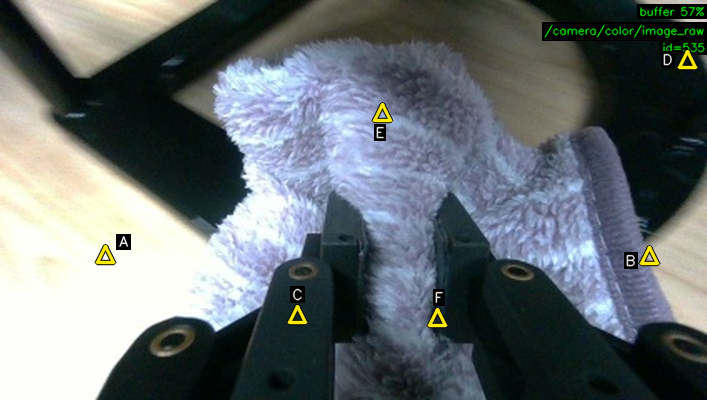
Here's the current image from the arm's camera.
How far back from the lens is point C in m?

0.060 meters

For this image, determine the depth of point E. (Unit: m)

0.096 meters

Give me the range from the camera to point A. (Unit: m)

0.130 meters

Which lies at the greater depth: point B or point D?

Point D

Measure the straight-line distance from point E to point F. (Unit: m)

0.053 meters

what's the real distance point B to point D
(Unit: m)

0.118 meters

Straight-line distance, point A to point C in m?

0.106 meters

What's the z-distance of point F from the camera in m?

0.084 meters

